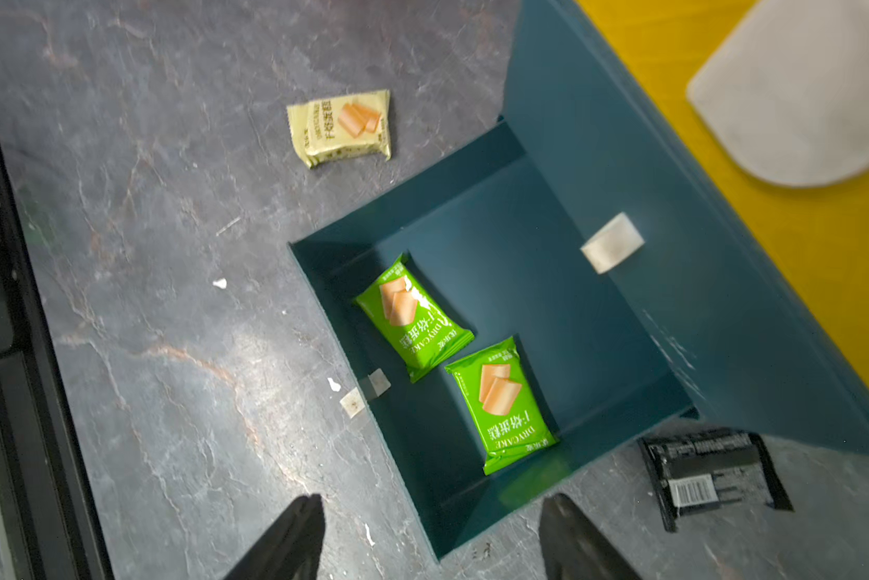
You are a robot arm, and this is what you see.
### With the black packet at [713, 474] as the reference, is the pale yellow packet at [341, 127] to its left or right in the image?
Left.

### How should the open teal drawer at [535, 261] be displaced, using the camera's left/right, up/down and forward/back directions, so that it sits where the pale yellow packet at [341, 127] is?
14.6 cm to the left, 9.8 cm up, 1.1 cm forward.

### is the black packet at [713, 474] down or up from the open teal drawer at [535, 261] in the photo? one word answer
Down.

### Say the robot moves its gripper 7 cm forward in the direction it's pointing. Would the fingertips end up short of where they'd be level with the black packet at [713, 474]? Return a boolean.
True

